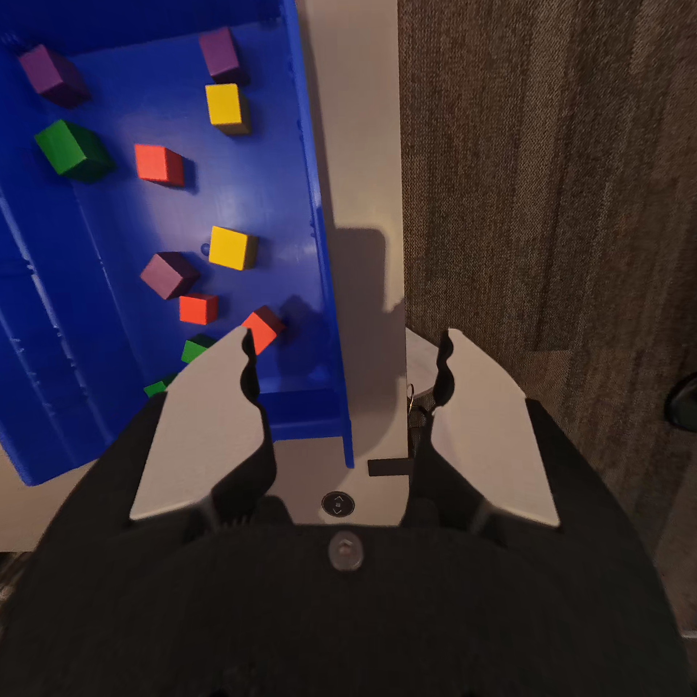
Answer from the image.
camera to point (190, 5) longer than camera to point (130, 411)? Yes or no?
no
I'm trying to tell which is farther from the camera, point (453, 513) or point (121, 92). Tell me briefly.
It would be point (121, 92).
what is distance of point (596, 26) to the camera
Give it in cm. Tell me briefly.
Point (596, 26) sits about 73.2 centimeters away.
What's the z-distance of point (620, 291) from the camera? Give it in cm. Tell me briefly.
Point (620, 291) sits about 93.1 centimeters away.
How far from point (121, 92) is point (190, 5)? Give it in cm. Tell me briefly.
I get 7.5 centimeters.
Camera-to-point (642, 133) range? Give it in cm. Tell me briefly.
The camera is 79.6 centimeters from point (642, 133).
